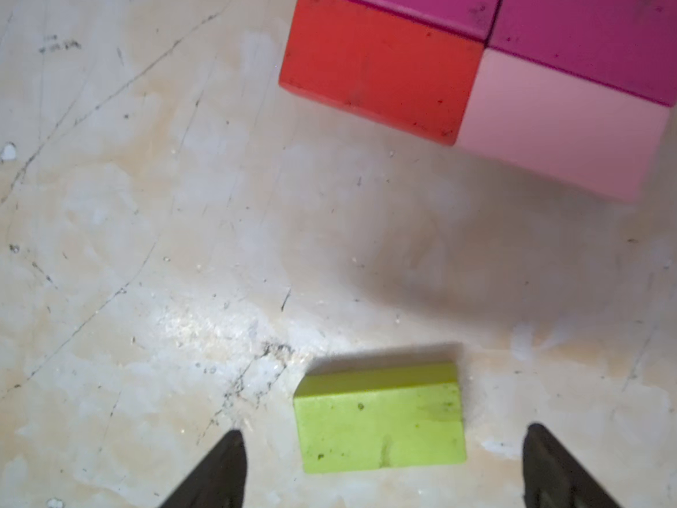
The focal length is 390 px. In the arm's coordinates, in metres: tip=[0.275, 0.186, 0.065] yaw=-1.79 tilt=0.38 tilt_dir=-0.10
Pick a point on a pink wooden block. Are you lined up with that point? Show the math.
Pink wooden block: pixel (545, 120)
Going straight down, the gripper lands at: (384, 375)
Error right in the picture: about 0.050 m
Error up in the picture: about 0.082 m
Picture right, in the arm's axes = (cos(yaw), sin(yaw)) = (cos(-1.79), sin(-1.79)) = (-0.217, -0.976)
Picture up, in the arm's axes = (-sin(yaw), cos(yaw)) = (0.976, -0.217)
Move = error right * picture right + error up * picture up = 0.050 * (-0.217, -0.976) + 0.082 * (0.976, -0.217) = (0.069, -0.067) m
Goal = tip + move = (0.275, 0.186) + (0.069, -0.067) = (0.344, 0.119) m
Length of the move = sqrt(0.069^2 + (-0.067)^2) = 0.096 m
Lined up (within 0.02 m)? 0.096 >= 0.02, so no
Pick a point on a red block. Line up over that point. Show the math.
Red block: pixel (376, 65)
Going straight down, the gripper lands at: (384, 375)
Error right in the picture: about -0.004 m
Error up in the picture: about 0.099 m
Picture right, in the arm's axes = (cos(yaw), sin(yaw)) = (cos(-1.79), sin(-1.79)) = (-0.217, -0.976)
Picture up, in the arm's axes = (-sin(yaw), cos(yaw)) = (0.976, -0.217)
Move = error right * picture right + error up * picture up = -0.004 * (-0.217, -0.976) + 0.099 * (0.976, -0.217) = (0.097, -0.018) m
Goal = tip + move = (0.275, 0.186) + (0.097, -0.018) = (0.372, 0.168) m
Length of the move = sqrt(0.097^2 + (-0.018)^2) = 0.099 m
Already lined up (within 0.02 m)? 0.099 >= 0.02, so no
